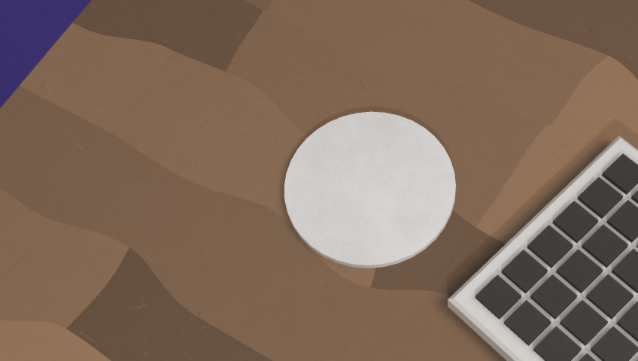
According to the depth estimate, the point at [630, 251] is 20.5 in from the camera.
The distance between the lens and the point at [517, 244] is 20.8 in.
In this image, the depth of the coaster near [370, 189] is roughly 22.2 in.
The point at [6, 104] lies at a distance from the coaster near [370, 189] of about 8.9 in.
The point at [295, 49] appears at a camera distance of 24.2 in.
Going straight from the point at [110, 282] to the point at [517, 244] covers 8.4 in.
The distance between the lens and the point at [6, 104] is 24.3 in.
